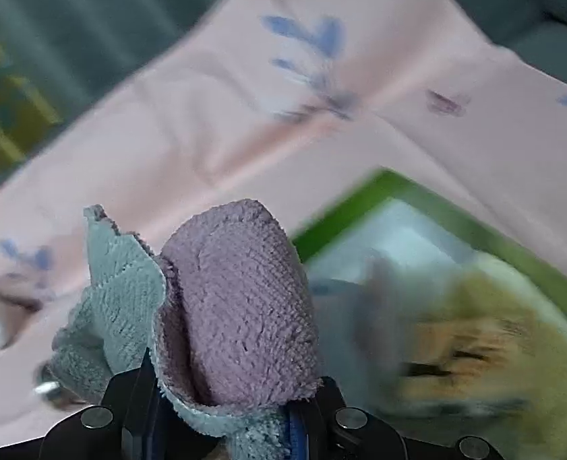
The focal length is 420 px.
Question: distance camera pixel (488, 390)
[centimeters] No need to be exact. Digits only.
Answer: 18

Question: distance camera pixel (528, 242)
[centimeters] No need to be exact. Digits only.
Answer: 30

Question: distance camera pixel (350, 130)
[centimeters] No need to be exact. Digits only.
Answer: 54

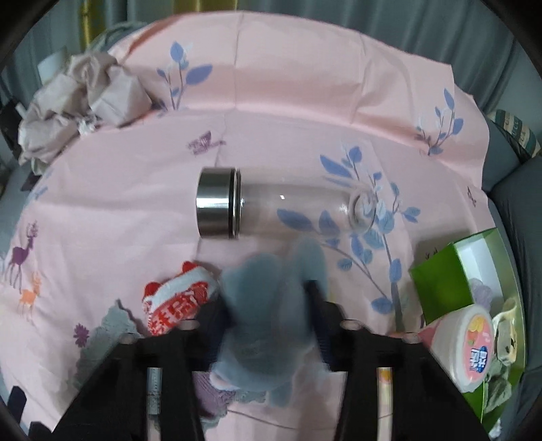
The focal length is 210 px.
Question: distance camera pixel (150, 152)
[centimeters] No need to be exact. Digits only.
Answer: 25

Question: distance camera pixel (253, 281)
[centimeters] No need to be exact. Digits only.
Answer: 9

Question: distance camera pixel (403, 260)
[centimeters] No need to be exact. Digits only.
Answer: 21

